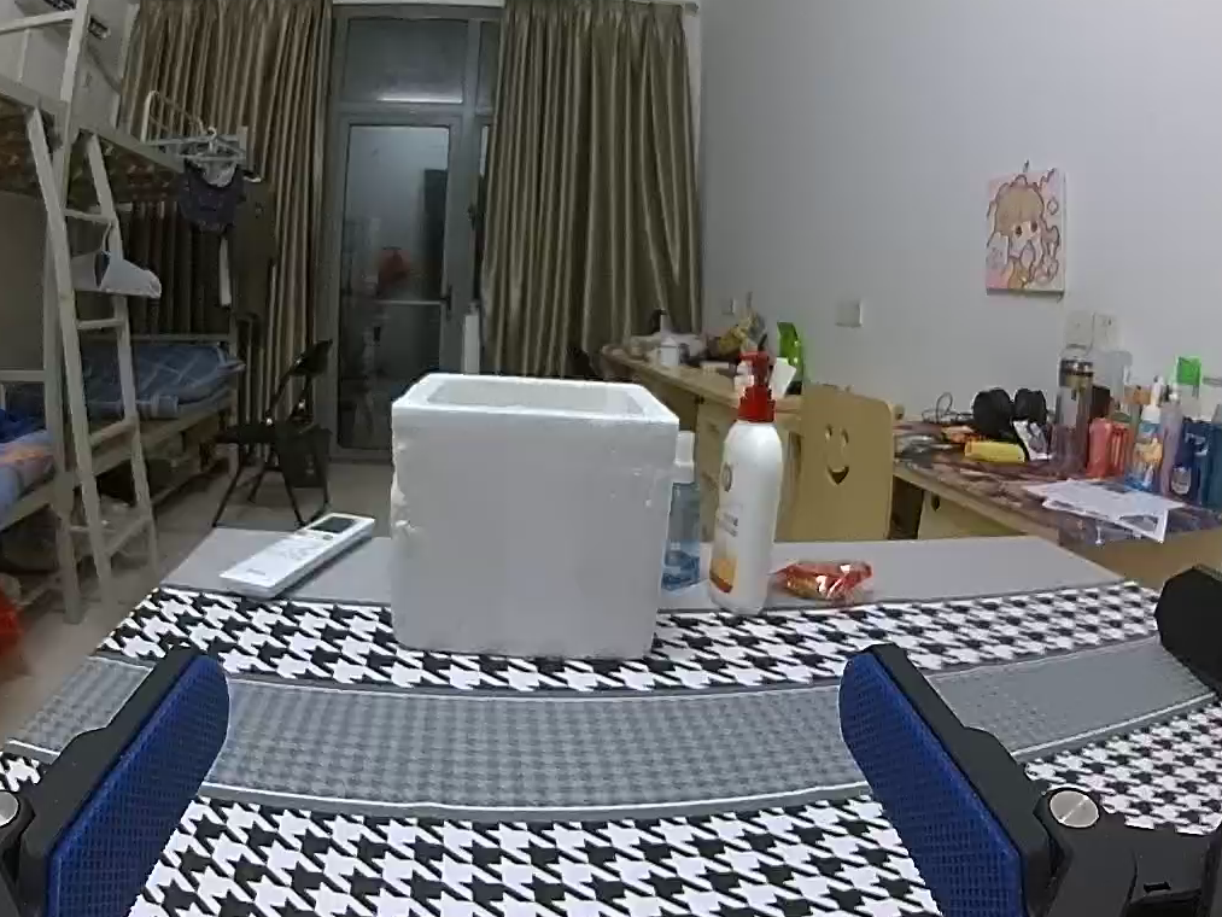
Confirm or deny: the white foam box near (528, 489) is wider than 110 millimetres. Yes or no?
Yes
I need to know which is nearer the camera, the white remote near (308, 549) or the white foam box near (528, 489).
The white foam box
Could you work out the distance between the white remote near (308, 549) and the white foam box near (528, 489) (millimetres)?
Around 235 millimetres
